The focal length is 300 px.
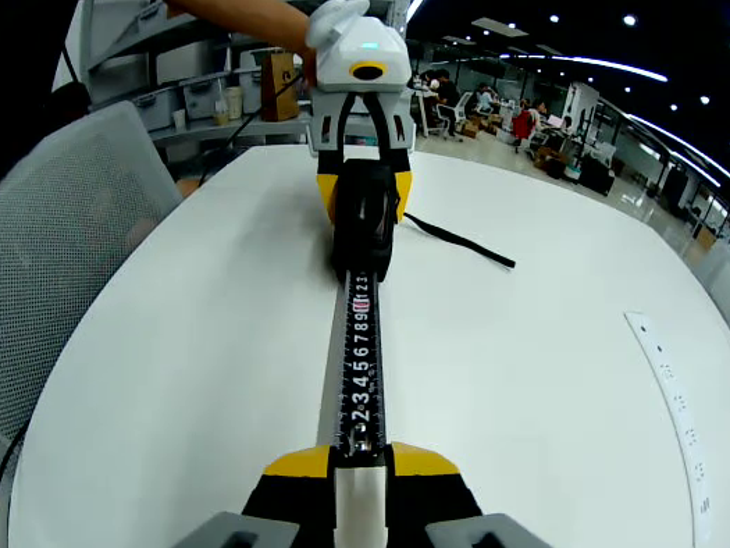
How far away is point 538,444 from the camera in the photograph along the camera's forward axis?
0.14 meters

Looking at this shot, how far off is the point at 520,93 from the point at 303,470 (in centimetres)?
637.5

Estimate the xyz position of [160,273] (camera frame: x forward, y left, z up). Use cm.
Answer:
(23.4, 19.6, 0.6)

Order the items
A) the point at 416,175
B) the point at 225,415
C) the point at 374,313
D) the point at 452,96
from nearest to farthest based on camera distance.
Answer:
1. the point at 225,415
2. the point at 374,313
3. the point at 416,175
4. the point at 452,96

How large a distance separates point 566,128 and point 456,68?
225.9 centimetres

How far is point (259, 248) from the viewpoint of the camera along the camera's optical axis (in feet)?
0.89

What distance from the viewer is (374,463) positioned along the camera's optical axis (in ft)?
0.34

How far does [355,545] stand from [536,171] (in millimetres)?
4625

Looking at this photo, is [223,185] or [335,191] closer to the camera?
[335,191]

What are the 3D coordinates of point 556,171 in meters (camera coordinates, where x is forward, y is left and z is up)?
(3.660, -2.933, 1.670)

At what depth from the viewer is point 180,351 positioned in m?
0.17

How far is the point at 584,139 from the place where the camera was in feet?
11.90

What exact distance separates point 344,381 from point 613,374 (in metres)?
0.24

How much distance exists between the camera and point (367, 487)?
12.0 cm

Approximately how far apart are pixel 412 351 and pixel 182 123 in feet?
5.11

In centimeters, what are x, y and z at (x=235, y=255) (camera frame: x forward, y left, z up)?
(26.0, 12.2, 2.0)

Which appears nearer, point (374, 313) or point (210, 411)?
point (210, 411)

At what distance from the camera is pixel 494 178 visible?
20.23 inches

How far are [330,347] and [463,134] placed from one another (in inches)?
201.78

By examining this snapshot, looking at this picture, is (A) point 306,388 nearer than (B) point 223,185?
Yes

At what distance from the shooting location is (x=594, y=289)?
0.27 metres

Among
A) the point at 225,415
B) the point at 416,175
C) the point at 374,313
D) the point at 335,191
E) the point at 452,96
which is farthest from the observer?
the point at 452,96

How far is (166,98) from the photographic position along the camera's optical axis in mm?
1049
